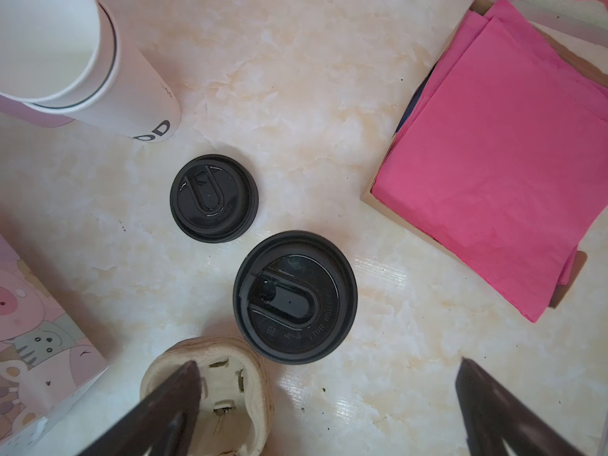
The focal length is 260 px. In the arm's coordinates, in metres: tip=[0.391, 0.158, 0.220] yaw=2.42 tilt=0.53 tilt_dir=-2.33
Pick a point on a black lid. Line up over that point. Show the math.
Black lid: at (296, 286)
Where the gripper would land: (321, 312)
Offset right in the picture ≈ -0.017 m
Offset up in the picture ≈ 0.017 m
Picture right, in the arm's axes = (cos(yaw), sin(yaw)) = (cos(2.42), sin(2.42)) = (-0.751, 0.661)
Picture up, in the arm's axes = (-sin(yaw), cos(yaw)) = (-0.661, -0.751)
Move = offset right × picture right + offset up × picture up = -0.017 × (-0.751, 0.661) + 0.017 × (-0.661, -0.751) = (0.002, -0.024) m
Goal = tip + move = (0.391, 0.158) + (0.002, -0.024) = (0.393, 0.134) m
Distance to move = √(0.002² + (-0.024)²) = 0.024 m
Already lined up (within 0.02 m)? 0.024 ≥ 0.02, so no
